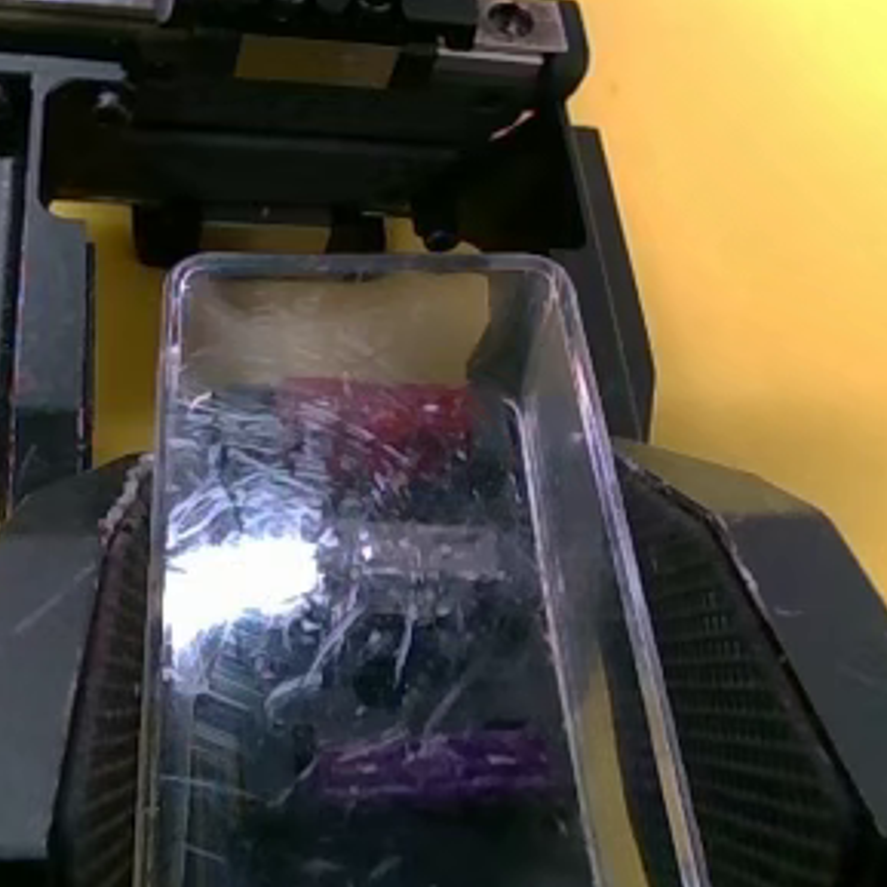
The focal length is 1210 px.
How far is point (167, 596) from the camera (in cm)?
9.1
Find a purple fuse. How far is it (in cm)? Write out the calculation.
Position in the image: (486, 765)
Endpoints: (308, 780), (550, 761)
Apparent size = √((550 - 308)² + (780 - 761)²) = 243 px
Physical size ≈ 1.7 cm
Depth = focal length × physical size / apparent size = 1210 × 1.7 / 243 = 8.5 cm
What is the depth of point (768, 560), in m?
0.078
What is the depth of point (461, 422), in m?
0.106
